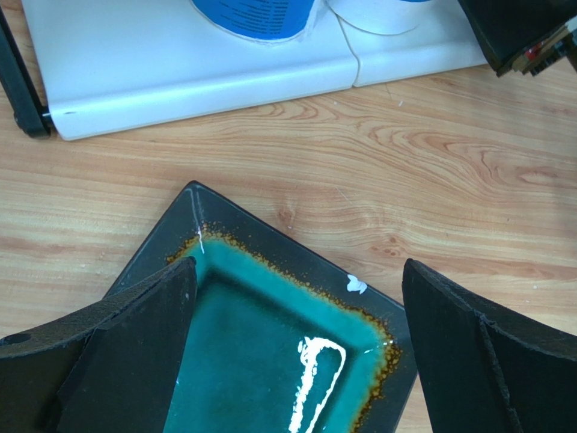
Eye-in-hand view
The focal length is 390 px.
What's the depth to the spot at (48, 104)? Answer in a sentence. It's 255 millimeters away.
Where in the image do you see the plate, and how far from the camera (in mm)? (272, 361), 266 millimeters
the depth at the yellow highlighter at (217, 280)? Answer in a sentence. I can't answer that: there isn't a yellow highlighter in the photo.
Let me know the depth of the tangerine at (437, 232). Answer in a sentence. I don't see a tangerine.
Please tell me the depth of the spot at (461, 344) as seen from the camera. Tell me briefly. Maybe 94 millimeters.
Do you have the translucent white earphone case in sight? no
